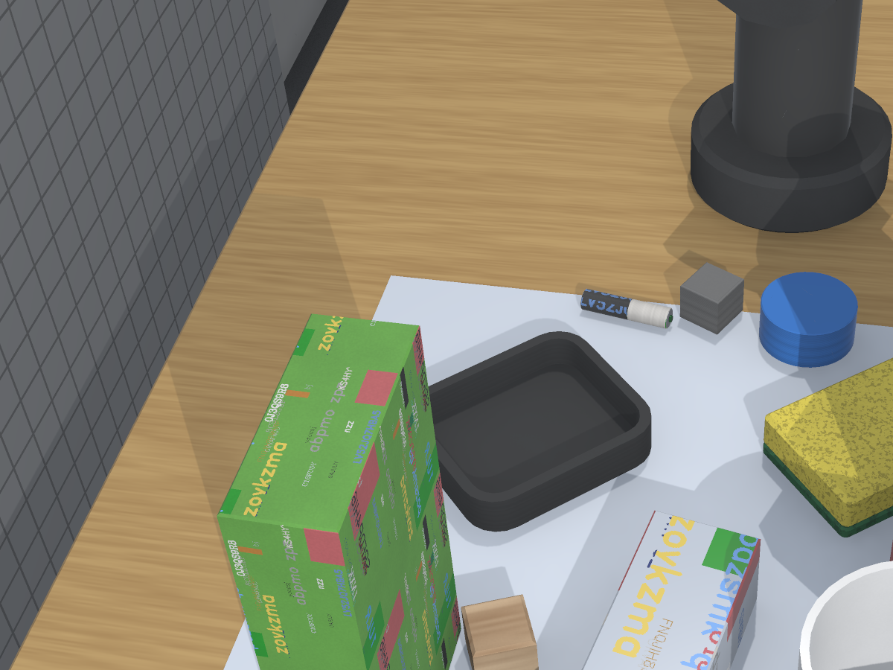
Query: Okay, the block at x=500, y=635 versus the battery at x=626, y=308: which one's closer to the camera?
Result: the block
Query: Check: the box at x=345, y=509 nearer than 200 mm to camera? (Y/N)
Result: N
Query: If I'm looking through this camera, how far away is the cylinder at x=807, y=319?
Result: 742 mm
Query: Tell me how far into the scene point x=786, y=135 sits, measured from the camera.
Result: 803 mm
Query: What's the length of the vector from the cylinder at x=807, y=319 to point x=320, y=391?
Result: 303 mm
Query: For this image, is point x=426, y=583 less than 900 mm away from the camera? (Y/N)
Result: Y
